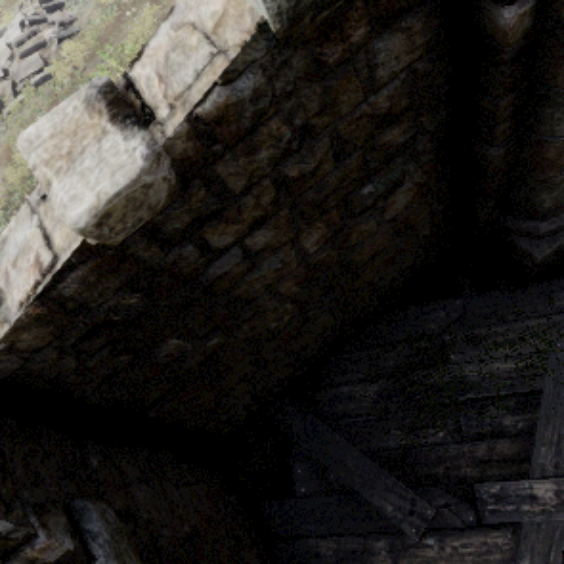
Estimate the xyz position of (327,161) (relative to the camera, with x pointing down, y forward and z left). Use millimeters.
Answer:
(-862, 4205, -304)

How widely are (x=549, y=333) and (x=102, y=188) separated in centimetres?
537

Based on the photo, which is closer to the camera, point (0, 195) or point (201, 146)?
point (201, 146)

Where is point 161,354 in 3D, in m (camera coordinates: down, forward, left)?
(0.54, 4.95, 0.99)

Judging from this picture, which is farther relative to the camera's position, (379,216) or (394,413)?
(394,413)

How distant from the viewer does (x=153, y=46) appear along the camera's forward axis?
3.24 meters

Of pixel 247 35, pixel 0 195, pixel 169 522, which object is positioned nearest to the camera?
pixel 247 35

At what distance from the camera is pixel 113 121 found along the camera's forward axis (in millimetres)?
3155

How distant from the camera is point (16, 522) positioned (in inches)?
136

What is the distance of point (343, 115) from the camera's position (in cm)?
389

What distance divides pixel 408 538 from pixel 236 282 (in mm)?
3701

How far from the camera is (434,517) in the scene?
264 inches

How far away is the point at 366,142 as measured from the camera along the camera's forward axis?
14.2 ft

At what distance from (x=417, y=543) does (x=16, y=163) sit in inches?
397

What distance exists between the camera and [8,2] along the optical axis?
14902 millimetres

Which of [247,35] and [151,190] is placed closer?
[247,35]

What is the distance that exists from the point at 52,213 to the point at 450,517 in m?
5.14

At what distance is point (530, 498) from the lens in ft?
21.2

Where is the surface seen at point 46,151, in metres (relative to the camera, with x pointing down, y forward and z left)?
(-0.73, 3.20, 1.30)

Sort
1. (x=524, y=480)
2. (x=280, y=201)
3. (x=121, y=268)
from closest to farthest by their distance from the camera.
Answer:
1. (x=121, y=268)
2. (x=280, y=201)
3. (x=524, y=480)

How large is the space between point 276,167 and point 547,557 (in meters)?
4.73

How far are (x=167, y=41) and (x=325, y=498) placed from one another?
5620 millimetres

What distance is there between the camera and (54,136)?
3.22m
